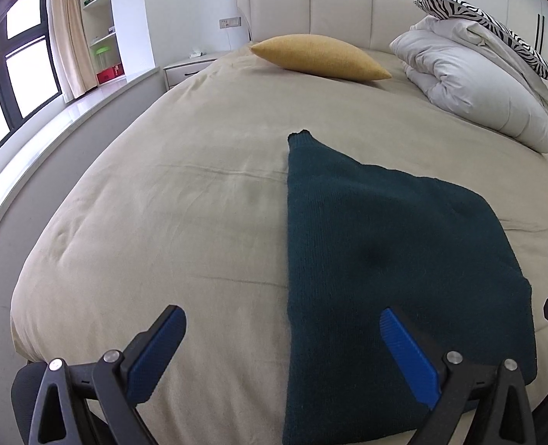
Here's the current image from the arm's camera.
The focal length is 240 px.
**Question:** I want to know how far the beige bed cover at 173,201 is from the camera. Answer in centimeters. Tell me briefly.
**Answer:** The depth is 24.9cm.

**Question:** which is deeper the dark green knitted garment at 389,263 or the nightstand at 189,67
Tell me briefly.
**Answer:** That would be the nightstand.

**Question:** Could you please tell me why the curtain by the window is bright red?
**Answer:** It isn't red; it's pale beige.

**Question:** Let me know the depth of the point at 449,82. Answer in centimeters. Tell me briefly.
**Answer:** 45.3cm from the camera.

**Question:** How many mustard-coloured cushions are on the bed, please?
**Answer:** There is one mustard-coloured cushion on the bed.

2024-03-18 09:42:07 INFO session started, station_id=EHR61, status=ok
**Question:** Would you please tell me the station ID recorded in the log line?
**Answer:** EHR61

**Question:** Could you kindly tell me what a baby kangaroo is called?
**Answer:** A joey

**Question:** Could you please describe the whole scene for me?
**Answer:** A bedroom is seen from above the end of a bed, with a dark piece of fabric lying on a pale cover and gripper parts reaching in from the bottom edge. Bedding and a cushion rest towards the far end of the bed. A window and a long sill are on the left.

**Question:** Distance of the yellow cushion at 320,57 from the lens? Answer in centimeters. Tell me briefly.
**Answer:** I'd estimate 56.0cm.

